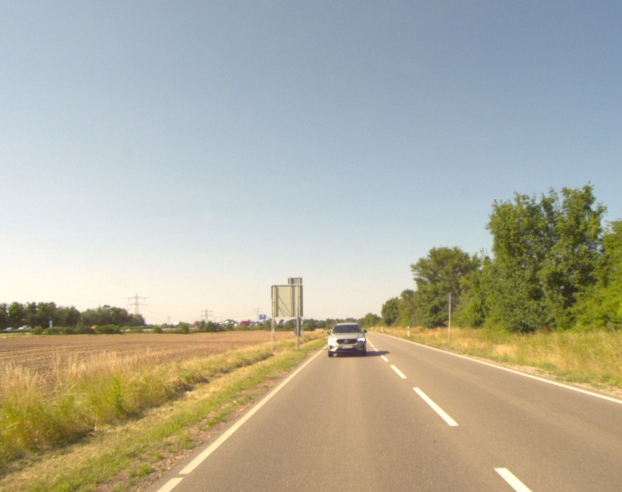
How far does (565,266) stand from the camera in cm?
2029

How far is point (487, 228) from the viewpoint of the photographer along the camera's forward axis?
73.1ft

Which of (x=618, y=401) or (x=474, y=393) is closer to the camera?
(x=618, y=401)

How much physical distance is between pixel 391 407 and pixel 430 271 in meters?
37.5

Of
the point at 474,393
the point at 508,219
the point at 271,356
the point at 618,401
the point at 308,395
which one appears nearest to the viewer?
the point at 618,401

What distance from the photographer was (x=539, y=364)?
44.7ft

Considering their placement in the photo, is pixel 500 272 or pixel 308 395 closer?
pixel 308 395

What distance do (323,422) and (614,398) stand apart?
622cm

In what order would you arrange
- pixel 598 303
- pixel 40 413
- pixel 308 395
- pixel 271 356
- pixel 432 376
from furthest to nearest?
pixel 271 356, pixel 598 303, pixel 432 376, pixel 308 395, pixel 40 413

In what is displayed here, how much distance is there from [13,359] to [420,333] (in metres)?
31.6

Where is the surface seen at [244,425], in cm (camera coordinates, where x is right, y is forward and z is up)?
(-112, 757, -309)

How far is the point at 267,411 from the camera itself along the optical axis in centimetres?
872

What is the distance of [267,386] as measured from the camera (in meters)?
12.6

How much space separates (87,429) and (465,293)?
119 feet

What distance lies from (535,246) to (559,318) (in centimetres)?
424

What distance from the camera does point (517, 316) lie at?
72.3 ft

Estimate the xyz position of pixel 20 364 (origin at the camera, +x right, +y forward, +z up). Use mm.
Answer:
(-15206, 24631, -6361)

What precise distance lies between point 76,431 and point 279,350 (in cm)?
2156

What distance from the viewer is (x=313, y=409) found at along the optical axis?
8652 millimetres

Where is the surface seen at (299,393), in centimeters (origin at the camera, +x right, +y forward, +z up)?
(-25, 1086, -364)

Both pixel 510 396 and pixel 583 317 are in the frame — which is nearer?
pixel 510 396

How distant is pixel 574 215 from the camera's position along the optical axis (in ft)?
69.7

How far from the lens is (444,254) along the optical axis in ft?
144
